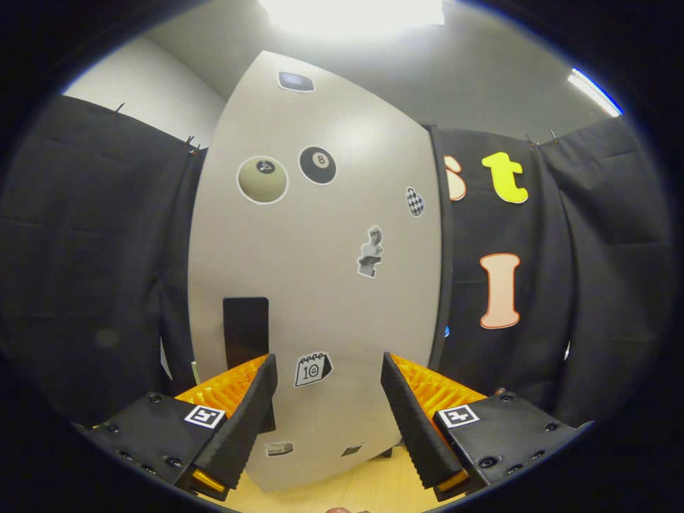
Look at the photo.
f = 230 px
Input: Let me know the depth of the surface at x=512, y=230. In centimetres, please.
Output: I'd estimate 67.1cm.
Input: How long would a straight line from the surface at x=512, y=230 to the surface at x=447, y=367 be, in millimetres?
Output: It comes to 598mm.
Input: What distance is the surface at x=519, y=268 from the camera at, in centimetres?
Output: Somewhere near 65.0cm.
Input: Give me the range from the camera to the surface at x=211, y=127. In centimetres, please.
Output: 127.2cm or so.
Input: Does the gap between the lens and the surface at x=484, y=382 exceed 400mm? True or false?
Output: True
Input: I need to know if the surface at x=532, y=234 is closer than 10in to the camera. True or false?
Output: False
